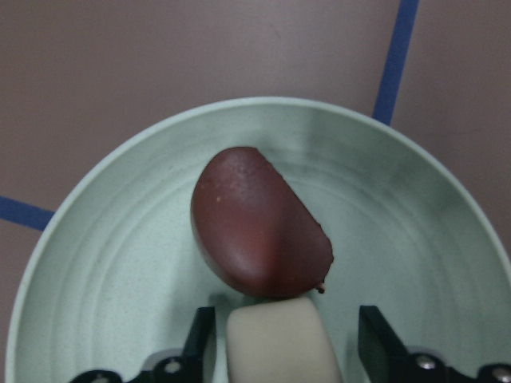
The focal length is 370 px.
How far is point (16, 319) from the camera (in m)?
0.136
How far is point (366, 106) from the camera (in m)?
0.190
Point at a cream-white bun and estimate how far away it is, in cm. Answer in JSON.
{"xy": [276, 343], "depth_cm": 11.8}
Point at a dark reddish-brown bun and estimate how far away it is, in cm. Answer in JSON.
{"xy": [255, 227], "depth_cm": 13.1}
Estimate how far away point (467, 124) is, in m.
0.190
